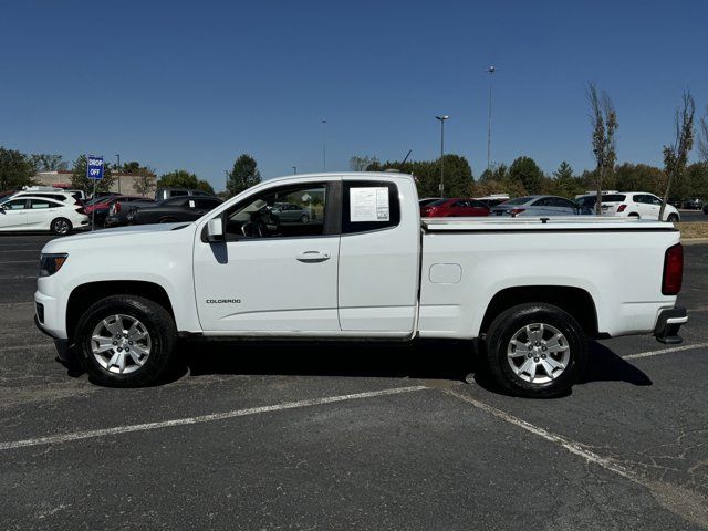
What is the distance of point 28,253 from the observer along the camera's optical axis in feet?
49.8

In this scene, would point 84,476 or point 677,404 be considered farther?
point 677,404

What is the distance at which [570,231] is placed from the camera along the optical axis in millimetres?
4605

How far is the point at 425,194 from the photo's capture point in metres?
66.3

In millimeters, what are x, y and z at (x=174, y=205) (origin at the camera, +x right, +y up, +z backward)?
(-5955, 1997, -18828)

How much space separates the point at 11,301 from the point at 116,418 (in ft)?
18.6

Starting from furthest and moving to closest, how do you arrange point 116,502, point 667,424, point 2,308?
point 2,308, point 667,424, point 116,502

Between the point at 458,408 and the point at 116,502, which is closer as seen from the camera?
the point at 116,502

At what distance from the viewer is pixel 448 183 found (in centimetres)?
6569

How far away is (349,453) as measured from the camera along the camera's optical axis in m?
3.71

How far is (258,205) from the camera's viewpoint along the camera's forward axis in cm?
496

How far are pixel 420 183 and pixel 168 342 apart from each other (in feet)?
206

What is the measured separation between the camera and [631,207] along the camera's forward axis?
85.8 ft

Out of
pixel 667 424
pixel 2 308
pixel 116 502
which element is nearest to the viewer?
pixel 116 502

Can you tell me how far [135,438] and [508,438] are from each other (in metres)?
2.57

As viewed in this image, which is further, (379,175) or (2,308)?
(2,308)

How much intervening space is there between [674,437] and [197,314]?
374cm

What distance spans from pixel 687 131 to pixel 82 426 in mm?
24204

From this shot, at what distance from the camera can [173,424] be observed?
13.6ft

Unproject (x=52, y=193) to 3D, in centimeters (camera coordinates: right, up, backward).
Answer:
(-1174, 282, -2214)

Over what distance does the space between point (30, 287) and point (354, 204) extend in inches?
304

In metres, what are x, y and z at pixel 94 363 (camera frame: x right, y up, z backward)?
(-2.20, -0.83, -4.81)

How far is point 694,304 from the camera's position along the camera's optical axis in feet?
29.9
